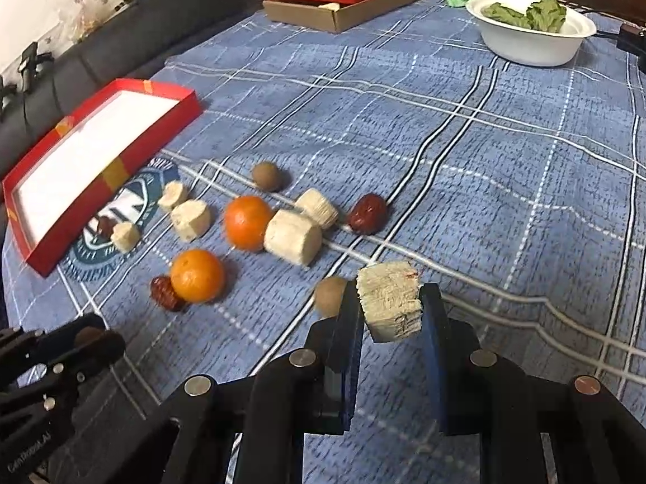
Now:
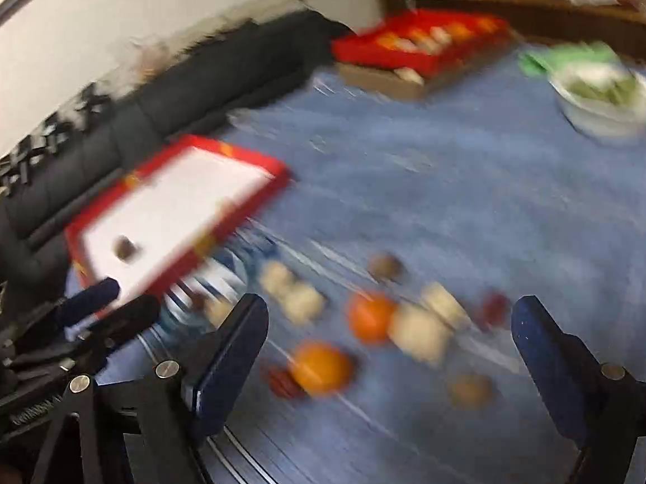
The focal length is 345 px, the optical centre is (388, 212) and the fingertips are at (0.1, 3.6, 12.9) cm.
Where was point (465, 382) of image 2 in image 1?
[328, 280]
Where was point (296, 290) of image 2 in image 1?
[188, 205]
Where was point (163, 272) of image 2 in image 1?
[80, 207]
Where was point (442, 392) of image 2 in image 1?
[305, 292]
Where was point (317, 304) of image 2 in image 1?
[206, 216]
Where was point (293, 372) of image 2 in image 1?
[171, 279]
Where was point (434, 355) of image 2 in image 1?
[302, 254]
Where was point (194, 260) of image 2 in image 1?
[107, 192]
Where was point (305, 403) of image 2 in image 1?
[185, 312]
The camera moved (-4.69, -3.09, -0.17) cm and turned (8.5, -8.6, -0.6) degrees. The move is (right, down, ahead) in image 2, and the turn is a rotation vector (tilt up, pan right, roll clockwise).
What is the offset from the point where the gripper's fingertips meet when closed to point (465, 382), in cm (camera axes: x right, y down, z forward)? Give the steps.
Match in image 1: (328, 280)
Lens distortion: too large to triangulate
Estimated depth ≈ 17.0 cm
Right of the camera ≈ 4.2 cm
Down from the camera ≈ 9.4 cm
From the fingertips = (right, down, depth) − fingertips = (4.2, 9.4, 17.0) − (0.1, 3.6, 12.9) = (4.1, 5.8, 4.1) cm
Between the fingers? no
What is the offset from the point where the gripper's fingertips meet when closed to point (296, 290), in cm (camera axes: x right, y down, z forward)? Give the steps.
Match in image 1: (188, 205)
Lens distortion: too large to triangulate
Estimated depth ≈ 24.0 cm
Right of the camera ≈ -6.8 cm
Down from the camera ≈ 5.7 cm
From the fingertips = (right, down, depth) − fingertips = (-6.8, 5.7, 24.0) − (0.1, 3.6, 12.9) = (-6.9, 2.1, 11.1) cm
Between the fingers? no
